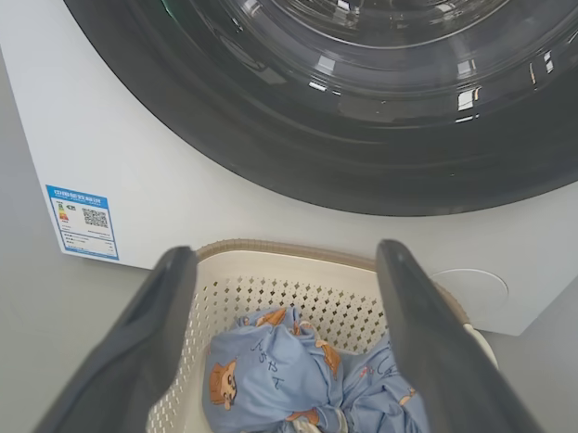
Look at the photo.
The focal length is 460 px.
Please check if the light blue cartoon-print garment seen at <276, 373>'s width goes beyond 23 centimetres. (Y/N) N
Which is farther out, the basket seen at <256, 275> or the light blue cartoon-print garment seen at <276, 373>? the basket
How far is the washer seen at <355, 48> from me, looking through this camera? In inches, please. about 14.7 inches
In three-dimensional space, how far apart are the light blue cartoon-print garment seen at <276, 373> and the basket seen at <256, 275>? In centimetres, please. about 10.8 centimetres
